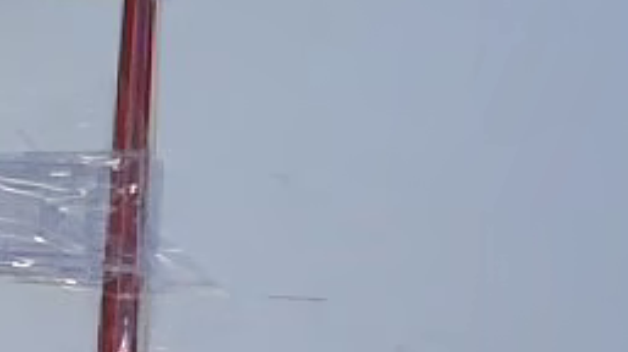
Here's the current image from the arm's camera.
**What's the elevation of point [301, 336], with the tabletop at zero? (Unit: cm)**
0

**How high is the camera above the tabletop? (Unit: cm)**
29

